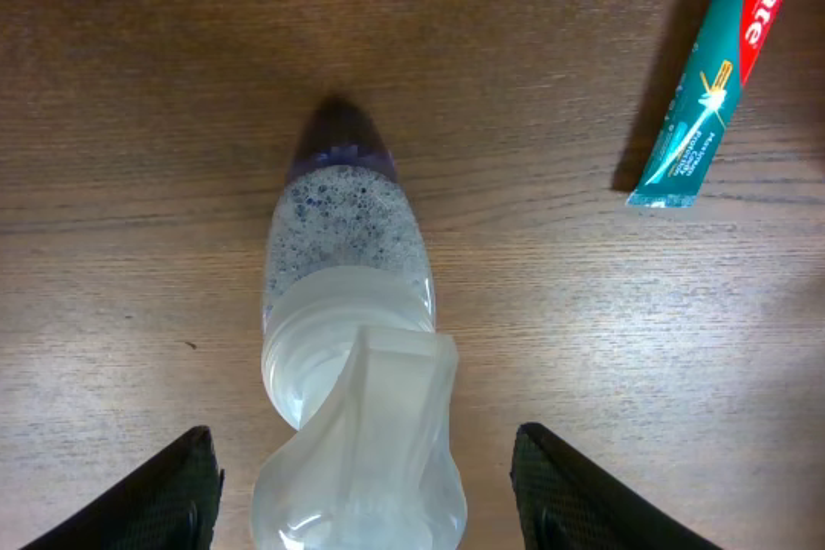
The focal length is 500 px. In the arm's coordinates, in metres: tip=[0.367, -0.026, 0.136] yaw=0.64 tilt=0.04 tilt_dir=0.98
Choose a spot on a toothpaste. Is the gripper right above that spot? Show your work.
Toothpaste: at (738, 22)
Where the gripper would land: (358, 211)
Error right in the image ≈ 0.141 m
Error up in the image ≈ 0.079 m
Image right, in the arm's axes = (cos(yaw), sin(yaw)) = (cos(0.64), sin(0.64)) = (0.802, 0.597)
Image up, in the arm's axes = (-sin(yaw), cos(yaw)) = (-0.597, 0.802)
Move = error right × image right + error up × image up = 0.141 × (0.802, 0.597) + 0.079 × (-0.597, 0.802) = (0.066, 0.148) m
Goal = tip + move = (0.367, -0.026) + (0.066, 0.148) = (0.433, 0.122) m
Distance to move = √(0.066² + 0.148²) = 0.162 m
Lined up (within 0.02 m)? 0.162 ≥ 0.02, so no
